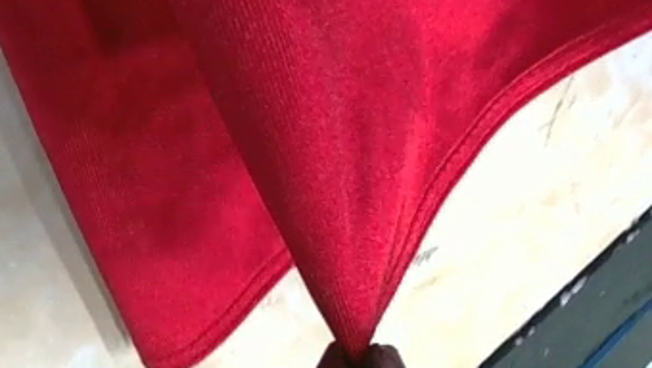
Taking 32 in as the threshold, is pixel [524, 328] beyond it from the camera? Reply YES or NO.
NO
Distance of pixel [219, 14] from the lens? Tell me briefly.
Along the camera's viewing axis, pixel [219, 14] is 4.7 in out.
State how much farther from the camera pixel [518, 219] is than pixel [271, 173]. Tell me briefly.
Relative to pixel [271, 173], pixel [518, 219] is further back by 6.2 in.
